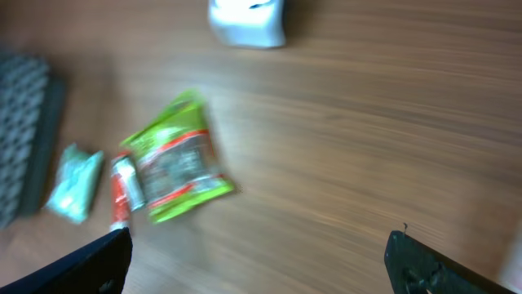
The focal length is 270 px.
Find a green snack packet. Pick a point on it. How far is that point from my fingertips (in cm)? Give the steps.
Where the fingertips would meet: pixel (257, 243), depth ~ 9.5 cm
Green snack packet: pixel (183, 180), depth ~ 38.5 cm
Ahead = object depth - fingertip depth = 38.5 - 9.5 = 29.0 cm
Right of the fingertips ~ -10.8 cm
Down from the fingertips ~ 1.4 cm
Total distance = sqrt(ahead**2 + right**2 + down**2) = sqrt(29.0**2 + (-10.8)**2 + 1.4**2) = 31.0 cm
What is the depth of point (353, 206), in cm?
33.2
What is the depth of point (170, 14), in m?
0.483
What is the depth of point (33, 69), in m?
0.508
